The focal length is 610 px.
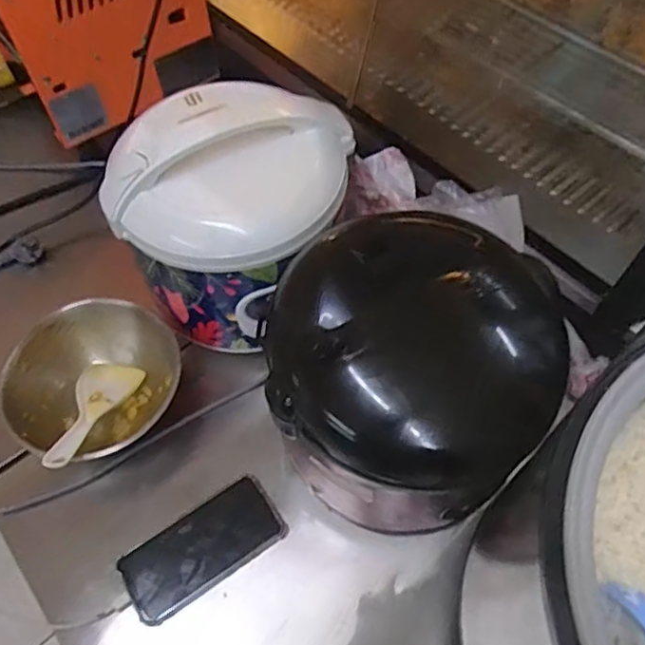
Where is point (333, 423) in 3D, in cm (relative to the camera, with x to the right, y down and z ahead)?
(1.0, 8.8, 53.8)

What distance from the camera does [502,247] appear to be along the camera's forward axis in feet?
1.82

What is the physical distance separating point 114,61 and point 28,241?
0.27 metres

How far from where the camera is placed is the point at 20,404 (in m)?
0.70

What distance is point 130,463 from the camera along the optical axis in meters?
0.73

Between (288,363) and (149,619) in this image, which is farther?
(149,619)

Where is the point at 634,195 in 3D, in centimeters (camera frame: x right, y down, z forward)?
(36.7, -15.0, 72.3)

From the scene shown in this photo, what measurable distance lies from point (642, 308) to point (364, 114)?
41.5 centimetres

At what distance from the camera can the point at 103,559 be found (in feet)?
2.31

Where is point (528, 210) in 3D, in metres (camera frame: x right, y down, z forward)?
(0.242, -0.132, 0.720)

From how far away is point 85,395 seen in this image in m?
0.71

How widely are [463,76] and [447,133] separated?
0.17 m

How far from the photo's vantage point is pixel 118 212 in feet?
1.98

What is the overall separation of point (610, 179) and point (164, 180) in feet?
1.71

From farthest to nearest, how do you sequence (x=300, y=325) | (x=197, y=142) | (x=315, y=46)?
(x=315, y=46) → (x=197, y=142) → (x=300, y=325)

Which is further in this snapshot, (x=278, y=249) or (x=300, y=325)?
(x=278, y=249)

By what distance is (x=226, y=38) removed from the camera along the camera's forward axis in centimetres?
91.6

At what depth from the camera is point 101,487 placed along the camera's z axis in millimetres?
715

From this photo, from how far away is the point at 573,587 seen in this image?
335 millimetres

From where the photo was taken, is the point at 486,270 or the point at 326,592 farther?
the point at 326,592

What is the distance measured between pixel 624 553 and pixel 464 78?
2.295 feet

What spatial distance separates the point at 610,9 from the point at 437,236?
30.3cm

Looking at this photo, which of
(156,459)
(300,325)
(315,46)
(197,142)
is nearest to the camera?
(300,325)
